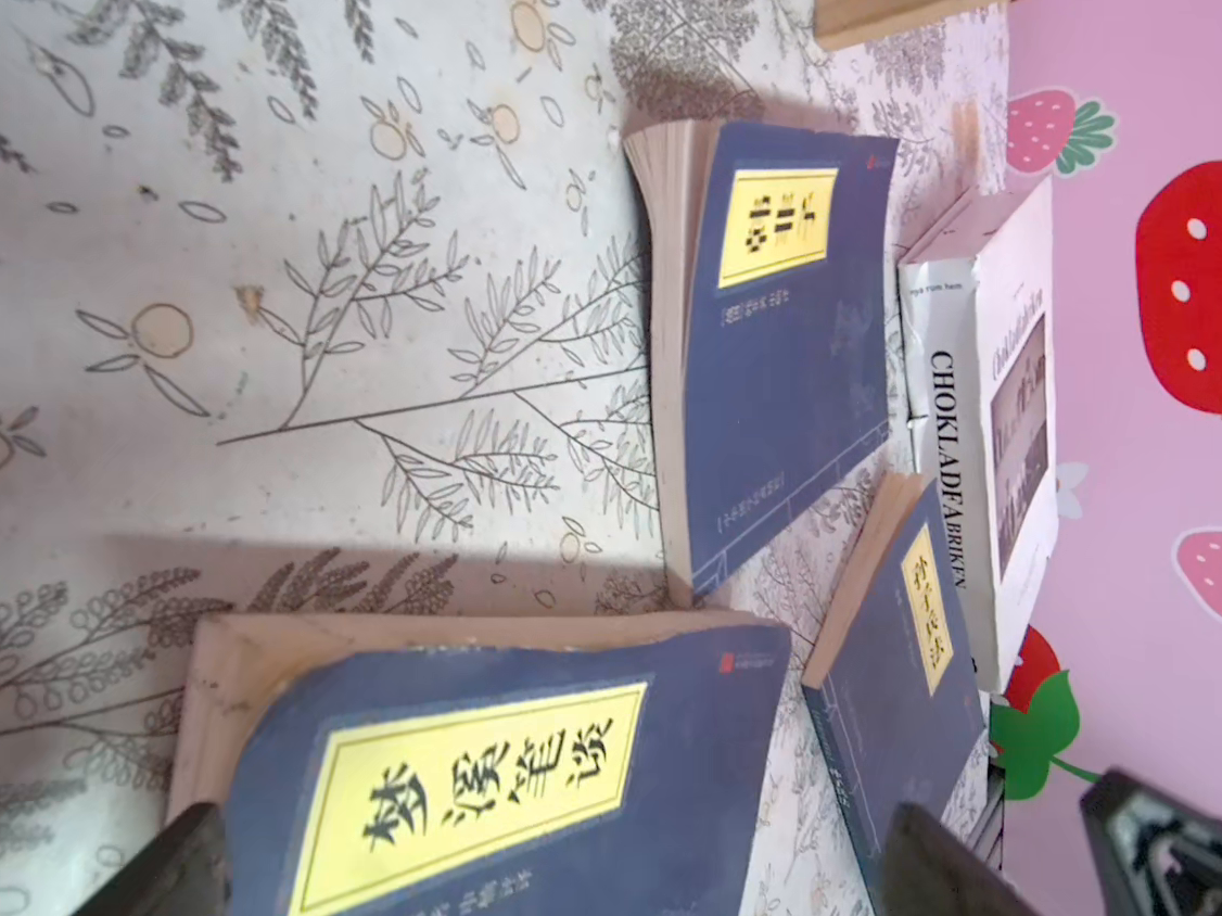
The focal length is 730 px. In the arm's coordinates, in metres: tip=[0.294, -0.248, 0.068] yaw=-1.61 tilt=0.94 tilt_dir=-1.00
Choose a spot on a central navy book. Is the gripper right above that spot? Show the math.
Central navy book: at (766, 200)
Spot straight below the gripper: (366, 758)
Error right in the picture ≈ 0.136 m
Error up in the picture ≈ 0.116 m
Picture right, in the arm's axes = (cos(yaw), sin(yaw)) = (cos(-1.61), sin(-1.61)) = (-0.039, -0.999)
Picture up, in the arm's axes = (-sin(yaw), cos(yaw)) = (0.999, -0.039)
Move = error right × picture right + error up × picture up = 0.136 × (-0.039, -0.999) + 0.116 × (0.999, -0.039) = (0.111, -0.140) m
Target = tip + move = (0.294, -0.248) + (0.111, -0.140) = (0.405, -0.388) m
Distance to move = √(0.111² + (-0.140)²) = 0.179 m
Lined up (within 0.02 m)? 0.179 ≥ 0.02, so no
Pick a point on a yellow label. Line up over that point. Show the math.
Yellow label: at (441, 788)
Spot straight below the gripper: (366, 758)
Error right in the picture ≈ 0.017 m
Error up in the picture ≈ -0.011 m
Picture right, in the arm's axes = (cos(yaw), sin(yaw)) = (cos(-1.61), sin(-1.61)) = (-0.039, -0.999)
Picture up, in the arm's axes = (-sin(yaw), cos(yaw)) = (0.999, -0.039)
Move = error right × picture right + error up × picture up = 0.017 × (-0.039, -0.999) + (-0.011) × (0.999, -0.039) = (-0.012, -0.017) m
Target = tip + move = (0.294, -0.248) + (-0.012, -0.017) = (0.282, -0.265) m
Distance to move = √((-0.012)² + (-0.017)²) = 0.021 m
Lined up to begin with (within 0.02 m)? 0.021 ≥ 0.02, so no
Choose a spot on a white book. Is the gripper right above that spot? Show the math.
White book: at (976, 272)
Spot straight below the gripper: (366, 758)
Error right in the picture ≈ 0.333 m
Error up in the picture ≈ 0.125 m
Picture right, in the arm's axes = (cos(yaw), sin(yaw)) = (cos(-1.61), sin(-1.61)) = (-0.039, -0.999)
Picture up, in the arm's axes = (-sin(yaw), cos(yaw)) = (0.999, -0.039)
Move = error right × picture right + error up × picture up = 0.333 × (-0.039, -0.999) + 0.125 × (0.999, -0.039) = (0.112, -0.338) m
Target = tip + move = (0.294, -0.248) + (0.112, -0.338) = (0.406, -0.586) m
Distance to move = √(0.112² + (-0.338)²) = 0.356 m
Lined up (within 0.02 m)? 0.356 ≥ 0.02, so no
